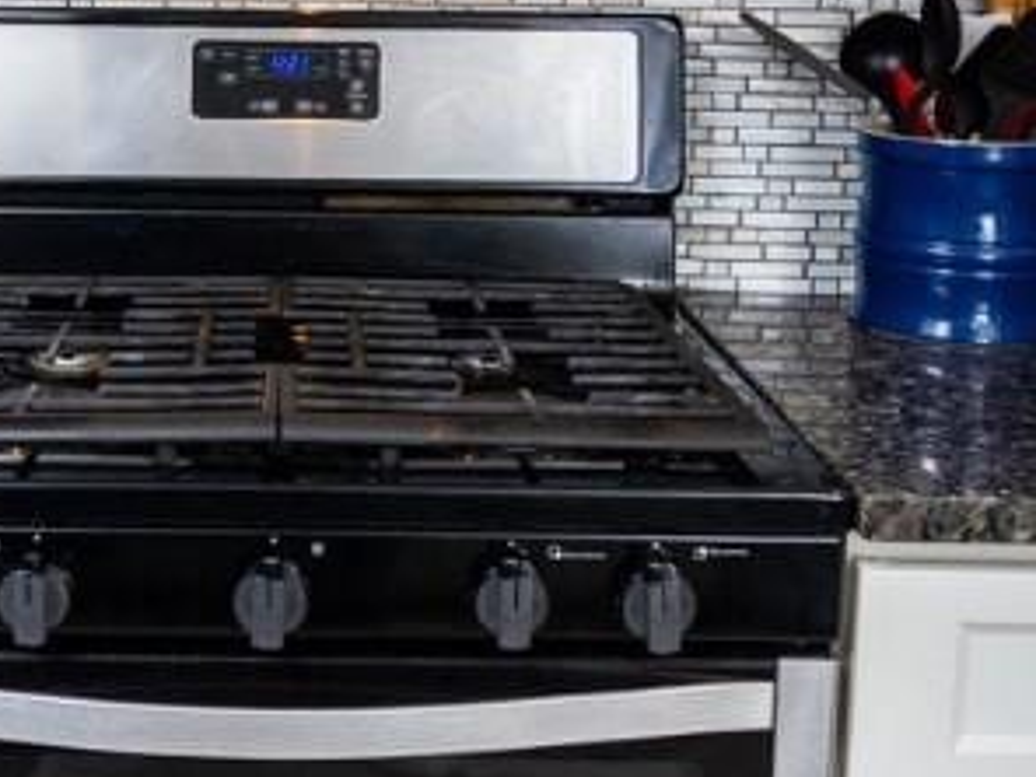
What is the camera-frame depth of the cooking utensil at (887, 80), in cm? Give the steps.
Edges: (895, 11), (896, 131)
Real size across the view ≈ 10.7 cm
Size in the image = √((896 - 895)² + (131 - 11)²) = 120 px
Focal length ≈ 2470 px
Depth = focal length · real size / size in the image = 2470 · 10.7 / 120 = 220.2 cm
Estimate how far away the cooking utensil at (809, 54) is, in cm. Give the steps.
Edges: (738, 15), (869, 100)
Real size across the view ≈ 14.3 cm
Size in the image = √((869 - 738)² + (100 - 15)²) = 156 px
Depth = focal length · real size / size in the image = 2470 · 14.3 / 156 = 226.4 cm
